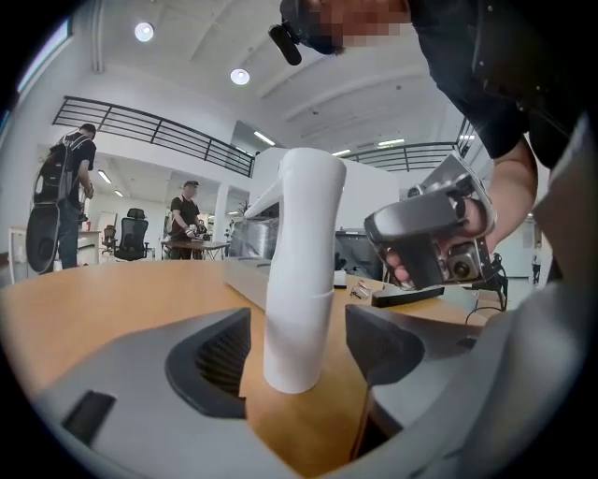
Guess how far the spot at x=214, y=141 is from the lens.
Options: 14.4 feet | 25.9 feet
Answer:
14.4 feet
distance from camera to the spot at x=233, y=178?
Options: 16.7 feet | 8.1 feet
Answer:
16.7 feet
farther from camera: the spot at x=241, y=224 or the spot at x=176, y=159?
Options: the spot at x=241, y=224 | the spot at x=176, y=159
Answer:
the spot at x=176, y=159
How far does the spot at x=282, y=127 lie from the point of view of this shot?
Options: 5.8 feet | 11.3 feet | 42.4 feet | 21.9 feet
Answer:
21.9 feet
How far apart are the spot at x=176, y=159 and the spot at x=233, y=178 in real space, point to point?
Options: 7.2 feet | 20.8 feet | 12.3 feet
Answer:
7.2 feet
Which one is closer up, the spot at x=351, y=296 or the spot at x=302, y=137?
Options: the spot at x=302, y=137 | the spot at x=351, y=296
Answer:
the spot at x=351, y=296
